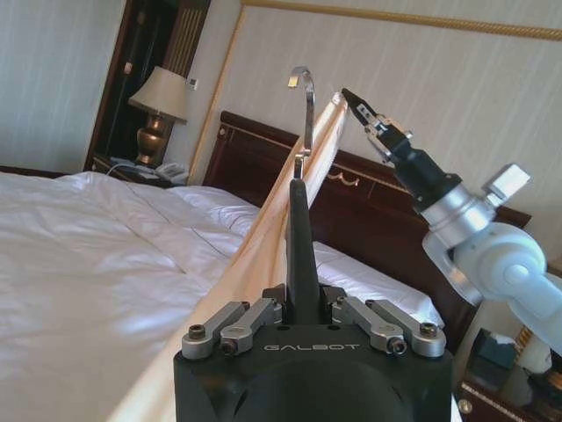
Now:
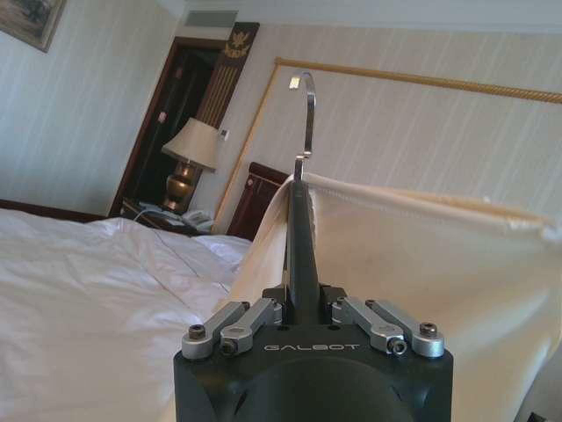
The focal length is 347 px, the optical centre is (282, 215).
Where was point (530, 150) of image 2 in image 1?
[493, 86]
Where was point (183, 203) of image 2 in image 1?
[156, 157]
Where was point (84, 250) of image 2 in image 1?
[53, 202]
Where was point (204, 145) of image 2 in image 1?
[173, 95]
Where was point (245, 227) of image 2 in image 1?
[219, 176]
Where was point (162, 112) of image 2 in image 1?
[128, 63]
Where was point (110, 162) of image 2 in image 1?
[77, 118]
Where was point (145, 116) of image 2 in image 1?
[109, 67]
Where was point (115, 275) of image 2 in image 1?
[86, 224]
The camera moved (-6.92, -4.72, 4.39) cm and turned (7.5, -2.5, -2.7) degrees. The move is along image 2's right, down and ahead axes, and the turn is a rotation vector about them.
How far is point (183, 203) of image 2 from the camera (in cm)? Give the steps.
In image 1: (156, 157)
Lens distortion: small
Corrected for the turn = (156, 157) rotated by (-7.5, 2.5, 2.7) degrees = (176, 198)
Parallax in x = 176 - 183 = -7 px, too small to triangulate
Estimated depth ≈ 275.3 cm
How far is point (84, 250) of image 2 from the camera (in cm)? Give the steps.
In image 1: (53, 202)
Lens distortion: small
Corrected for the turn = (53, 202) rotated by (-7.5, 2.5, 2.7) degrees = (74, 237)
Parallax in y = 237 - 250 = -13 px
Pixels from centre = 237 - 215 = 22 px
Depth = (focal length × move down - pixels from centre × move ahead) / parallax = (347 × (-4.72) - 22 × 4.39) / (-13) = (-1637.84 - 96.58) / (-13) = -1734.42 / (-13) = 133.4 cm
